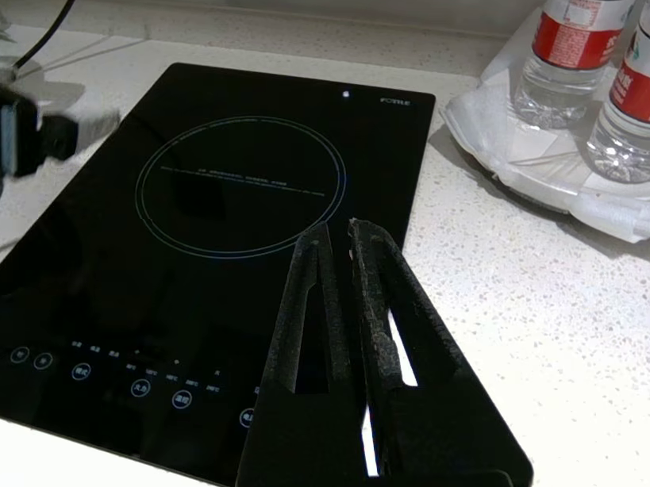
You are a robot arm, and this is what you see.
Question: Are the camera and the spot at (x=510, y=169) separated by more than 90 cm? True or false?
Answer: false

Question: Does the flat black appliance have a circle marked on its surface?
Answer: Yes, it does.

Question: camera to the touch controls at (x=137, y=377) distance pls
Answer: 33.4 cm

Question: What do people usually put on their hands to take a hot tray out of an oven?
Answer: Oven mitts

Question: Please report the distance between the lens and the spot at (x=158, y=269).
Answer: 39.5 cm

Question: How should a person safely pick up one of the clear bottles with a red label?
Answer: Grip it gently around the middle and keep it upright.

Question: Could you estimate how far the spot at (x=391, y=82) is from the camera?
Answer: 56.3 cm

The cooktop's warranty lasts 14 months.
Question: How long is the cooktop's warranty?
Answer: 14 months

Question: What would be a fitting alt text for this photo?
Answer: A black gripper reaches over a flat cooktop on a pale speckled counter, with bottles nearby.

